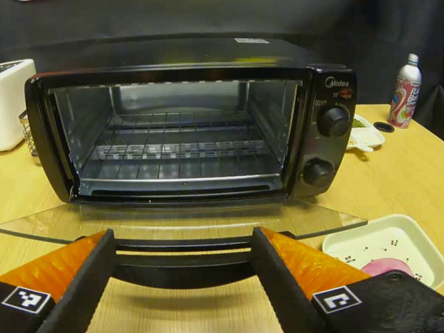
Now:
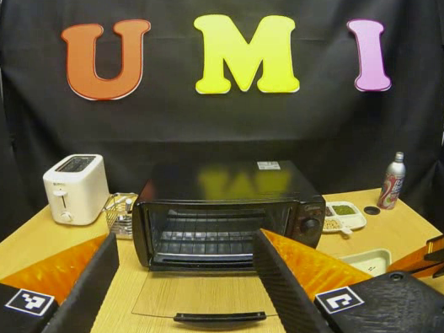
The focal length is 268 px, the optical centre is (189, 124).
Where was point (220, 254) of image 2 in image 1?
[185, 178]
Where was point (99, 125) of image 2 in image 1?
[36, 28]
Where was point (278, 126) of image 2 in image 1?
[257, 17]
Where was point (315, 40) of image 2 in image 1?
out of view
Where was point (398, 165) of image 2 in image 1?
[412, 69]
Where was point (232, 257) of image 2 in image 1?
[205, 183]
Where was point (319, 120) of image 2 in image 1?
[307, 17]
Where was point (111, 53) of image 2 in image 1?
out of view
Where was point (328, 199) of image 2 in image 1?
hidden
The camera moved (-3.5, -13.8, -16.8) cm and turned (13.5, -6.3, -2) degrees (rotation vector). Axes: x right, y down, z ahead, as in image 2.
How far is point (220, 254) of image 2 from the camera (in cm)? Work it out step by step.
Same point in image 1: (185, 178)
Lens distortion: too large to triangulate
Depth by eye ≈ 44.5 cm
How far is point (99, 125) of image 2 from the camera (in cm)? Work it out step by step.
Same point in image 1: (36, 28)
Lens distortion: too large to triangulate
Depth by eye ≈ 81.8 cm
